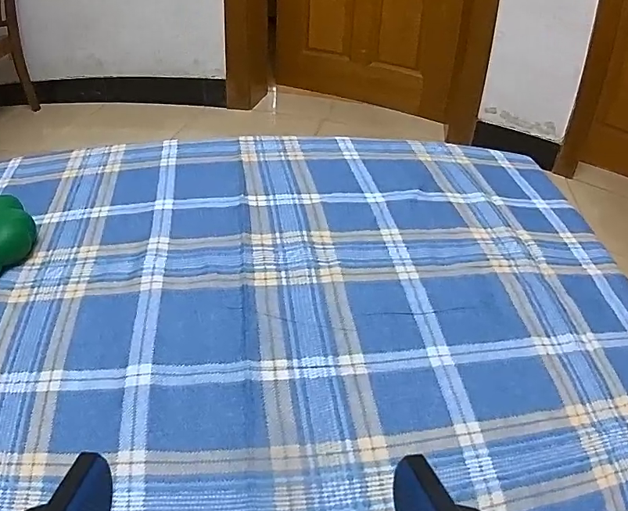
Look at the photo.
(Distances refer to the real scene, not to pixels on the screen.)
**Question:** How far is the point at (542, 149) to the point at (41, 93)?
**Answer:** 223.6 cm

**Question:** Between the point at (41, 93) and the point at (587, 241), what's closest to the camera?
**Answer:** The point at (587, 241)

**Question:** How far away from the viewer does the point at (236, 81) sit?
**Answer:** 185.0 cm

